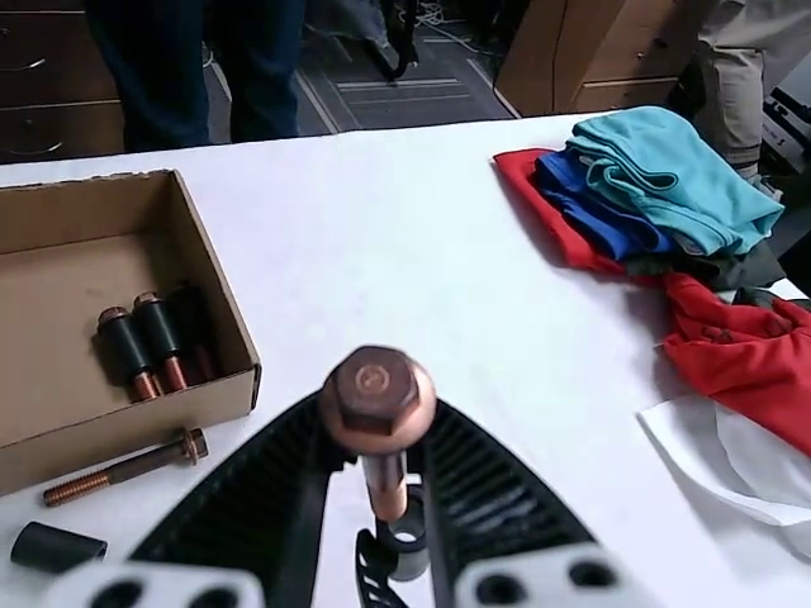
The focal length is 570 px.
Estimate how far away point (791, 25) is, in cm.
162.2
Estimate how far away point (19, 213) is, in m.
0.331
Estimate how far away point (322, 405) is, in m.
0.111
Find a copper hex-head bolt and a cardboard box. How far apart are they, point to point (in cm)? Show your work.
Copper hex-head bolt: pixel (378, 395), depth ≈ 10.7 cm
Cardboard box: pixel (85, 246), depth ≈ 36.6 cm
Gap across the image ≈ 20.6 cm
Depth gap = 36.6 − 10.7 = 25.9 cm
Total distance = √(gap across the image² + depth gap²) = √(20.6² + 25.9²) = 33.1 cm
